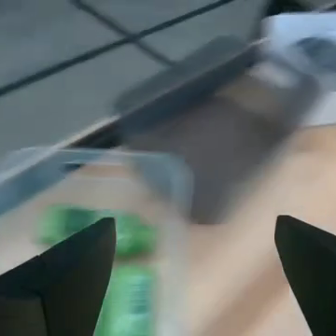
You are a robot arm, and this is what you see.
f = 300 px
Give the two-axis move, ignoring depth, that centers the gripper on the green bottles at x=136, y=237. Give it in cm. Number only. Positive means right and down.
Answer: -4.2, +9.3
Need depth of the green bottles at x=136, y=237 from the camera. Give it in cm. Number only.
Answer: 27.1
